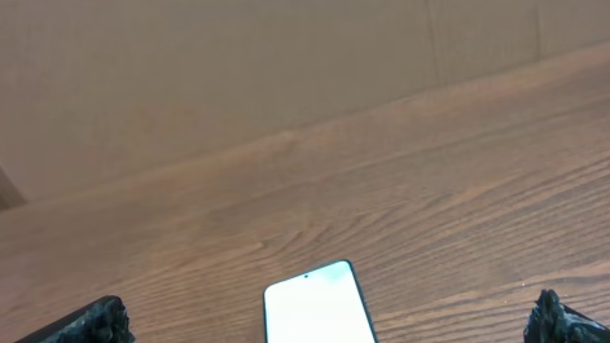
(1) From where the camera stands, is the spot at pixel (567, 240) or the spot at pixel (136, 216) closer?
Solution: the spot at pixel (567, 240)
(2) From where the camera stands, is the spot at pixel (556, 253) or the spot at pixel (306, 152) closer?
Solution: the spot at pixel (556, 253)
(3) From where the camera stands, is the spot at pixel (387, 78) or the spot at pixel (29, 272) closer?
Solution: the spot at pixel (29, 272)
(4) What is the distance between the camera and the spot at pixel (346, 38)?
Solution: about 57 cm
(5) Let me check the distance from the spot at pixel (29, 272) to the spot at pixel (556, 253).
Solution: about 55 cm
